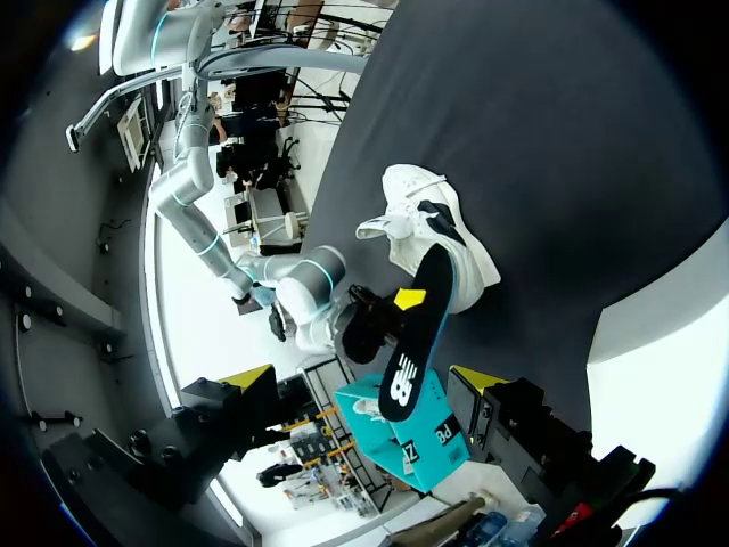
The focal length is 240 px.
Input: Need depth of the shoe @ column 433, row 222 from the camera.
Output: The camera is 13.1 in from the shoe @ column 433, row 222.
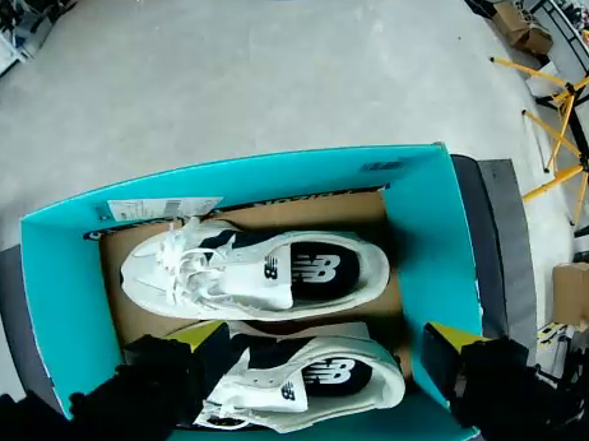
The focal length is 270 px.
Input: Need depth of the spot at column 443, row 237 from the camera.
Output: The camera is 8.2 in from the spot at column 443, row 237.
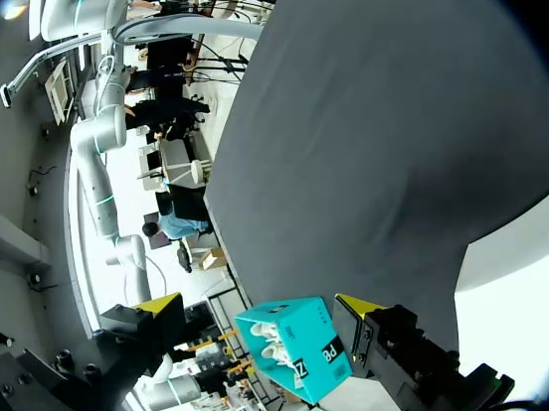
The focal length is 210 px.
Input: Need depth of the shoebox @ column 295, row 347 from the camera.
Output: The camera is 16.6 in from the shoebox @ column 295, row 347.
